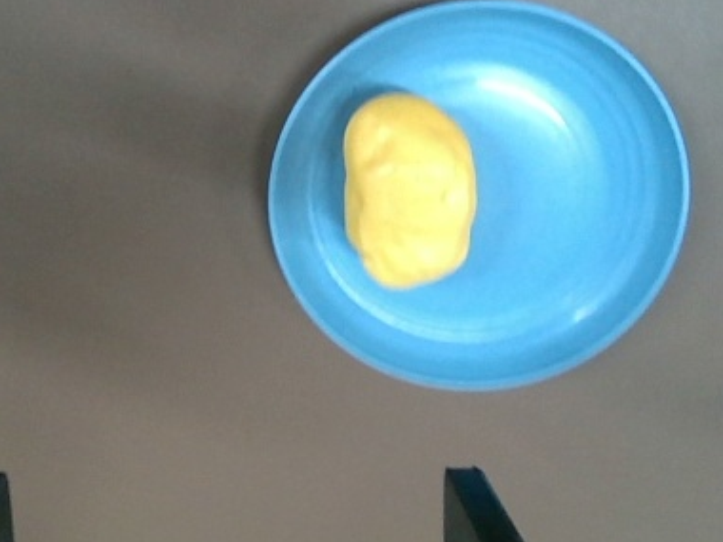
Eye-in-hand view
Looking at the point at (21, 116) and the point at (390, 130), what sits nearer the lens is the point at (390, 130).
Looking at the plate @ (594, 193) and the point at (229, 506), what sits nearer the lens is the plate @ (594, 193).
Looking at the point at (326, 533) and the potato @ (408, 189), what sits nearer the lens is the potato @ (408, 189).
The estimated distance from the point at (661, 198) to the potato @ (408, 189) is 126 mm.
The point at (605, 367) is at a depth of 413 mm.
